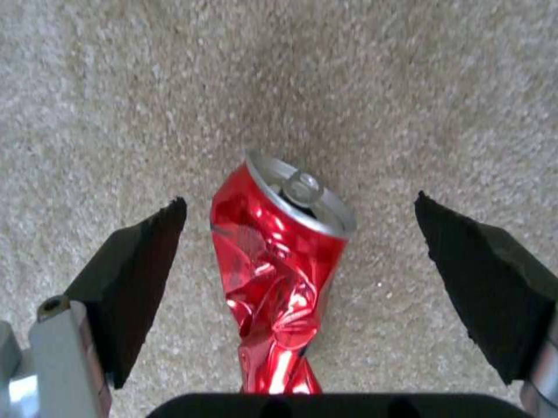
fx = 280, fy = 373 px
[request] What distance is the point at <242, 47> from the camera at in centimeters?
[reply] The point at <242, 47> sits about 13.4 cm away.
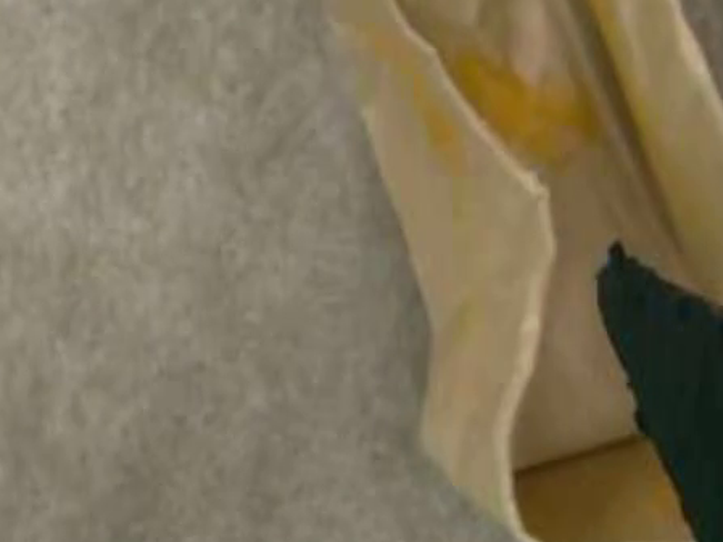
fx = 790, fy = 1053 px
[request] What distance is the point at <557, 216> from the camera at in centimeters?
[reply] The point at <557, 216> sits about 27.8 cm away.
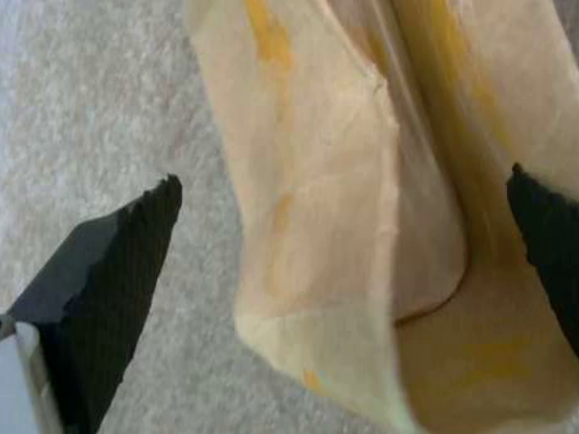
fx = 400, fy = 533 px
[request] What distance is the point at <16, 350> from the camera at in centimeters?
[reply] The point at <16, 350> sits about 7.2 cm away.
